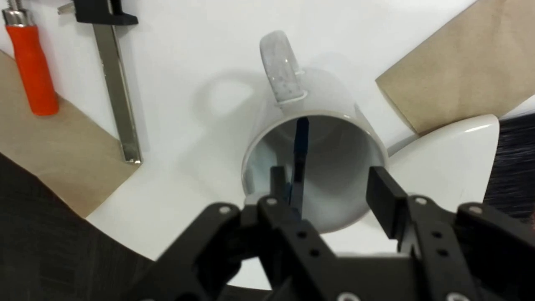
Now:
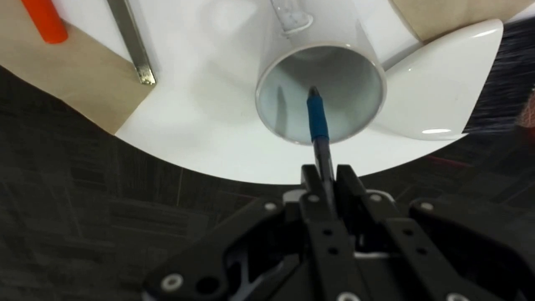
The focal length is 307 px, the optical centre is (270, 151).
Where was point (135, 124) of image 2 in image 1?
[112, 208]
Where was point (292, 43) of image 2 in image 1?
[285, 112]
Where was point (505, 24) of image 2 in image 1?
[501, 120]
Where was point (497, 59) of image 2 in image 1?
[498, 154]
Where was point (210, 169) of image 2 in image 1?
hidden
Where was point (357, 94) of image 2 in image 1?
[356, 177]
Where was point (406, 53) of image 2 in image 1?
[402, 145]
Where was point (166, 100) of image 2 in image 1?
[149, 181]
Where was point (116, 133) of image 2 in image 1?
[88, 216]
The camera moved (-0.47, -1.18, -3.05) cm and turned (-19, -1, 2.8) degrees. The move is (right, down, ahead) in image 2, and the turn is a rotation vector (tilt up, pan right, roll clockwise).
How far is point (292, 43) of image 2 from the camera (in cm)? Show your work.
Match in image 1: (285, 112)
Lens distortion: small
Without the rotation = (285, 112) rotated by (19, 1, -2.8) degrees = (287, -1)
Disparity in y = -1 - 43 = -44 px
Pixels from centre = -1 - 151 = -152 px
Depth = (focal length * move down - pixels from centre * move ahead) / disparity = (307 * (-1.18) - (-152) * (-3.05)) / (-44) = (-362.26 - 463.6) / (-44) = -825.86 / (-44) = 18.8 cm
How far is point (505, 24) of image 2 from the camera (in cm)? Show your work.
Match in image 1: (501, 120)
Lens distortion: small
Without the rotation = (501, 120) rotated by (19, 1, -2.8) degrees = (530, -5)
Disparity in y = -5 - 24 = -29 px
Pixels from centre = -5 - 151 = -156 px
Depth = (focal length * move down - pixels from centre * move ahead) / disparity = (307 * (-1.18) - (-156) * (-3.05)) / (-29) = (-362.26 - 475.8) / (-29) = -838.06 / (-29) = 28.9 cm
